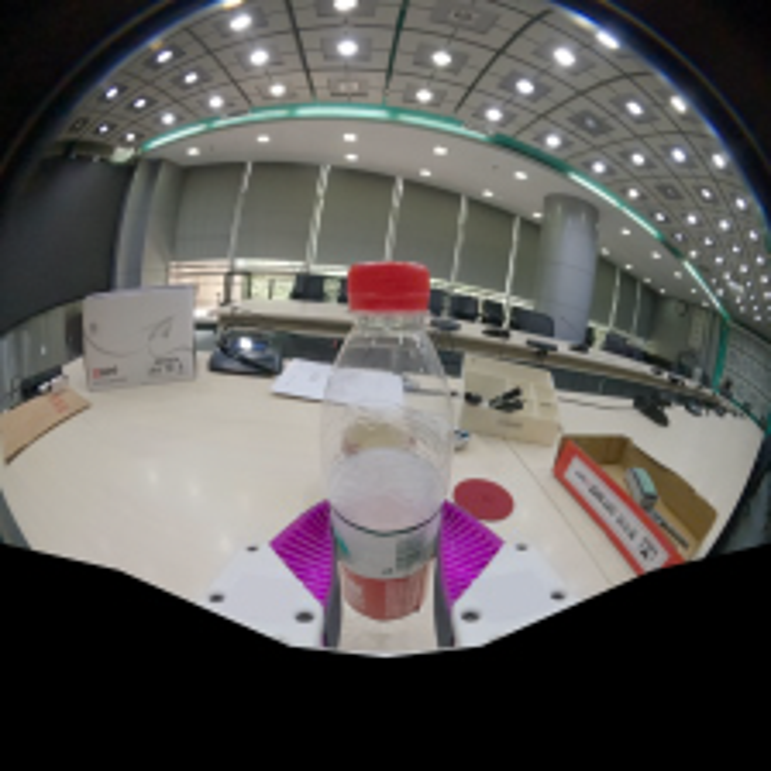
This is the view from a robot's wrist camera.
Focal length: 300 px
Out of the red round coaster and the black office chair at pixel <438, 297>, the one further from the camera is the black office chair.
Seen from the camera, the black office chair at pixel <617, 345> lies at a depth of 3.415 m.
